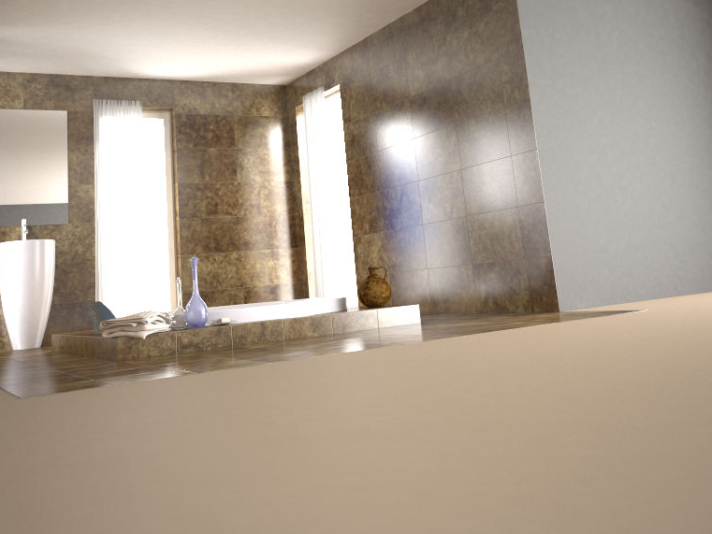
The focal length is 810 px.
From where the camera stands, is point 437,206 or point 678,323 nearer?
point 678,323

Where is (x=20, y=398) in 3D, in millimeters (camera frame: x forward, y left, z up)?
(3107, 1222, -464)

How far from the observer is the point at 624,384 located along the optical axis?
208cm

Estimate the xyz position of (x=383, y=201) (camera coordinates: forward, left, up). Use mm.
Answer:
(7157, -239, 578)

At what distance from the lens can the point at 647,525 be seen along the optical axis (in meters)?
1.01

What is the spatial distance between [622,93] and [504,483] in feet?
17.0

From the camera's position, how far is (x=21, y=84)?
7.40 meters

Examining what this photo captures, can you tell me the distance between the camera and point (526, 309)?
5.66m

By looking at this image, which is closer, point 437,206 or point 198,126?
point 437,206

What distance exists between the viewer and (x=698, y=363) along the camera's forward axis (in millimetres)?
2343

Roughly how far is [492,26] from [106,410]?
4.17m

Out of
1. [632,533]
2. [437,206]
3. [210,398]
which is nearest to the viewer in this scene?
[632,533]

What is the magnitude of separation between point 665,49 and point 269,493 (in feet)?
19.1

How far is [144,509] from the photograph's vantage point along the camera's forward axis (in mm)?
1317

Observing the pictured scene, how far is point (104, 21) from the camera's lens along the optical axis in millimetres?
6174

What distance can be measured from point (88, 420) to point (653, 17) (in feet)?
17.7

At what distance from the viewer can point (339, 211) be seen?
8595 mm

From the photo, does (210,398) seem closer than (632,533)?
No

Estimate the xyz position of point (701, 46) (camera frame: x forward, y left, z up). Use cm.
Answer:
(637, -283, 178)

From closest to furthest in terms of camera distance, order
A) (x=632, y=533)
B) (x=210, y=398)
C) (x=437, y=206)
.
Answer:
(x=632, y=533) → (x=210, y=398) → (x=437, y=206)

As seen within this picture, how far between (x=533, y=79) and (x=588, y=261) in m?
1.29

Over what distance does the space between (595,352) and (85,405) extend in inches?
66.5

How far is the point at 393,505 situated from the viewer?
1.20m
